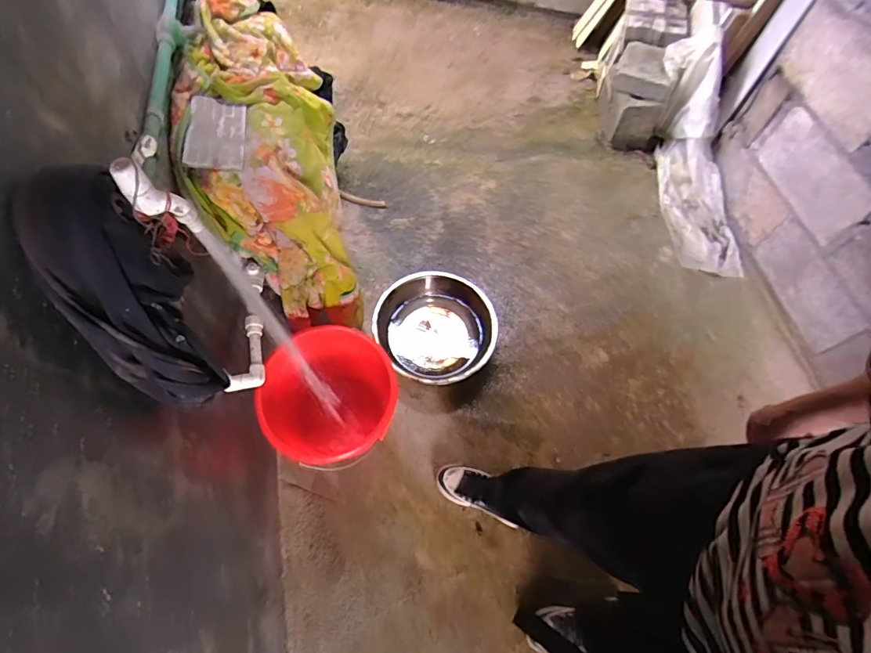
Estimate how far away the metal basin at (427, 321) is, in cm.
133.2
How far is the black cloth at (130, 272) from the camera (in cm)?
52.1
